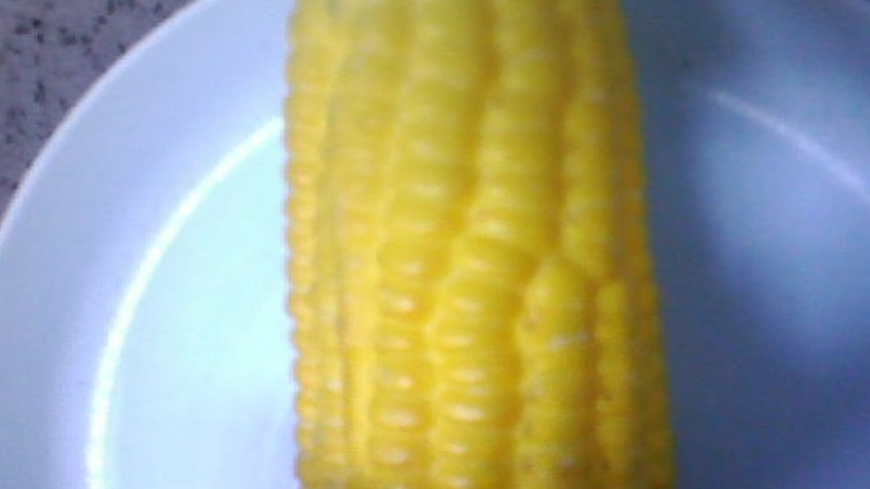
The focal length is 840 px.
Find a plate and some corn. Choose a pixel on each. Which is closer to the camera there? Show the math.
Plate: pixel (833, 163), depth ~ 11.8 cm
Corn: pixel (487, 477), depth ~ 8.8 cm
Depths: 8.8 < 11.8
Closer: corn
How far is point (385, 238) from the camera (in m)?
0.090
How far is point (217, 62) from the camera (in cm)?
13.0
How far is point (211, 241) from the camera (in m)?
0.147
